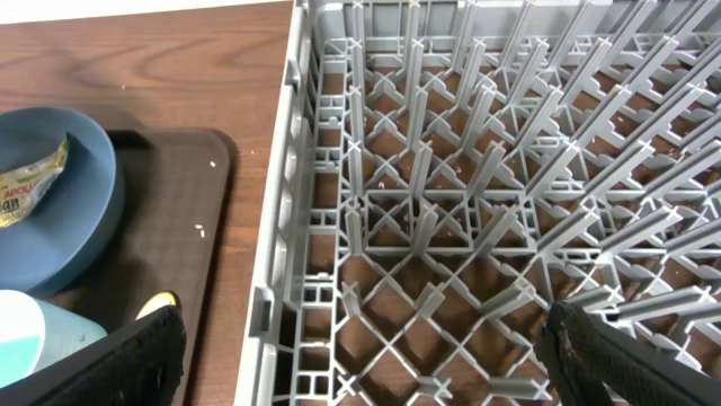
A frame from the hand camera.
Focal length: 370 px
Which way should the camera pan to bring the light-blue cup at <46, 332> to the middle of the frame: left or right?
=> left
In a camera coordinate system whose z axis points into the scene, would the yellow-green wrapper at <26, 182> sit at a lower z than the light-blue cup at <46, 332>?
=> no
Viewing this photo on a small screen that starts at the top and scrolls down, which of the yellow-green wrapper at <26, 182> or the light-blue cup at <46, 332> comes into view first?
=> the yellow-green wrapper
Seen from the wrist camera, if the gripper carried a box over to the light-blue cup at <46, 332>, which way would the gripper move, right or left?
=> left
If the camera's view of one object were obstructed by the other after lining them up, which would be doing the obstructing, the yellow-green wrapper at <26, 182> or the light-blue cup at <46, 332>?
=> the light-blue cup
